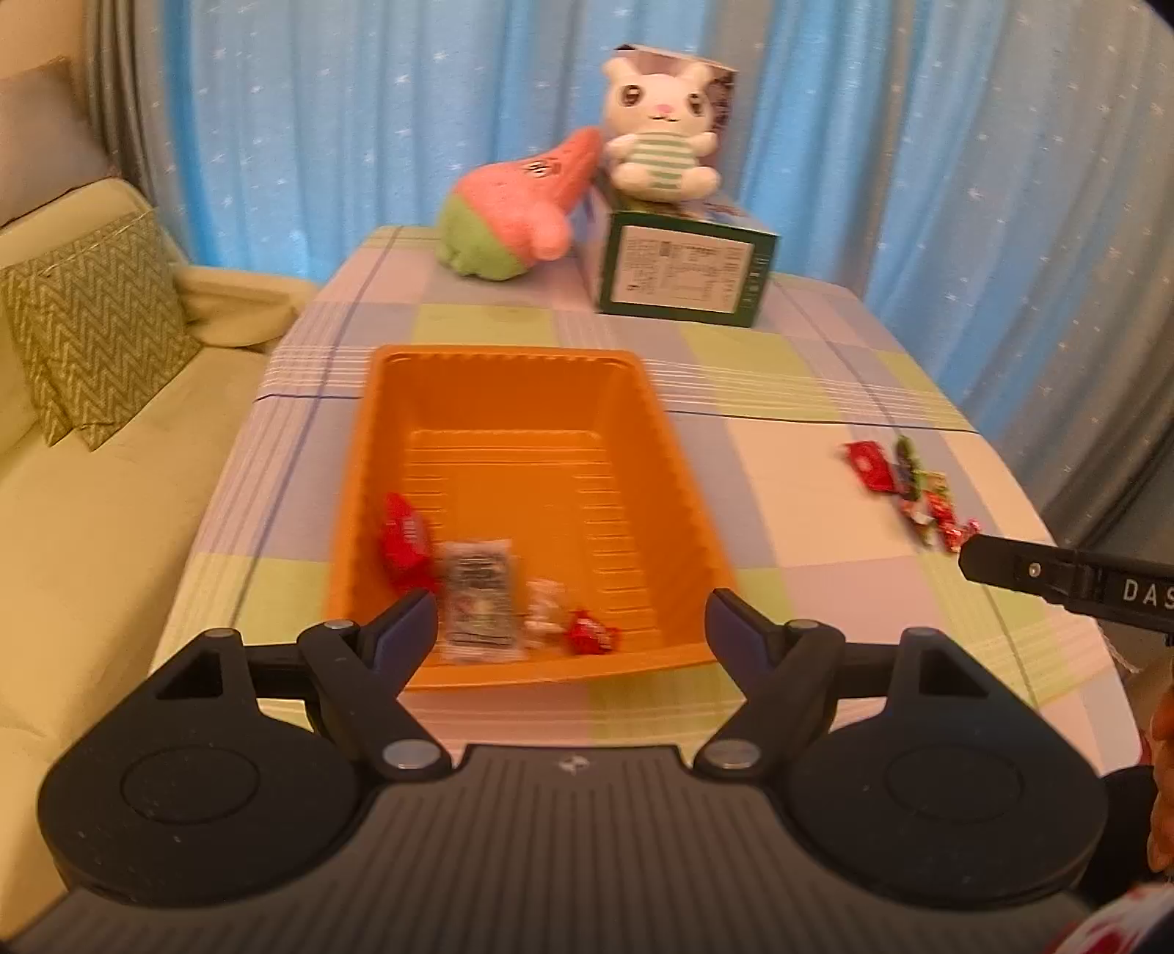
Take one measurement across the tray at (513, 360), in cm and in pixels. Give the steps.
Physical size ≈ 21.3 cm
Opposite edges: (337, 518), (708, 518)
Apparent size = 708 - 337 = 371 px
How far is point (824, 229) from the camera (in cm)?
84.0
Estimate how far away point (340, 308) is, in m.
0.557
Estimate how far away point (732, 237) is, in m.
0.566
